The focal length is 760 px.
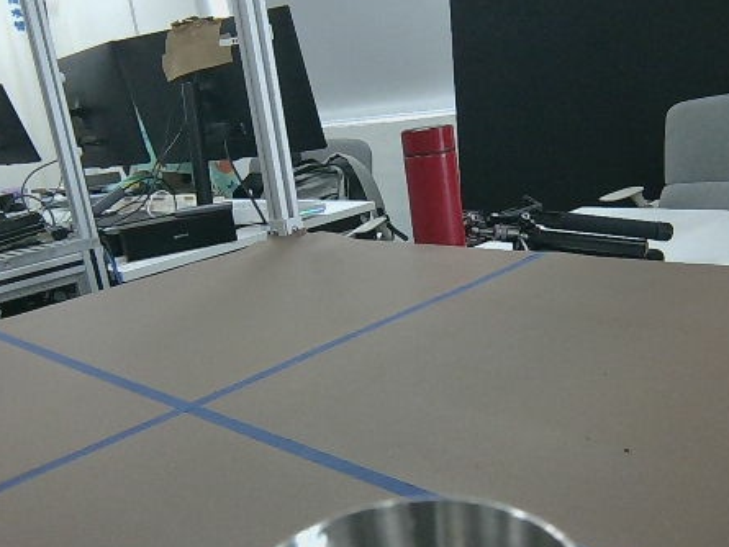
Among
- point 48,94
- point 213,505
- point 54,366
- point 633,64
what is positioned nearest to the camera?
point 213,505

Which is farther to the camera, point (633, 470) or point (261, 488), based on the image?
point (261, 488)

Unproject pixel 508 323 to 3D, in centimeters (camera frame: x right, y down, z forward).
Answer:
(10.6, 3.7, 55.3)

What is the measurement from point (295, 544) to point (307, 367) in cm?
33.4

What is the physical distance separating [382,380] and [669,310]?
0.710 ft

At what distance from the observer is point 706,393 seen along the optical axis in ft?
1.29

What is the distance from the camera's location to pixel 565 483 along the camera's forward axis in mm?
332

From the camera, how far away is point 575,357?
0.47 meters

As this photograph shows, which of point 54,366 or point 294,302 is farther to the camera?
point 294,302

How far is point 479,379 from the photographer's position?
0.46m

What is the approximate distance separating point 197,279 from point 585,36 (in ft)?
6.56

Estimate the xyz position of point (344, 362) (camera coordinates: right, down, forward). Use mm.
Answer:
(-13, 61, 522)

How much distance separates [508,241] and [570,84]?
172.9 centimetres

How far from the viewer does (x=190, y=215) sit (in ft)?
5.30

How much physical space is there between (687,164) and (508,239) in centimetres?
146.7

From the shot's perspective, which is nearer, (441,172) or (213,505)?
(213,505)

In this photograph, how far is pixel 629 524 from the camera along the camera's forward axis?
0.29 m

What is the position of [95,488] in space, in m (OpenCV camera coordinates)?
(-0.138, 0.111, 0.397)

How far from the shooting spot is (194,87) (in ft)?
5.94

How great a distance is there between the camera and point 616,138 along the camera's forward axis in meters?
2.47

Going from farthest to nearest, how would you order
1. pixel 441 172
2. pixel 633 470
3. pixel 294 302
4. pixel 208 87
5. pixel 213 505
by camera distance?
pixel 208 87 → pixel 441 172 → pixel 294 302 → pixel 213 505 → pixel 633 470

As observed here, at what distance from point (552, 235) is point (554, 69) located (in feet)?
5.78

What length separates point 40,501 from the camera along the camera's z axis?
0.39 m
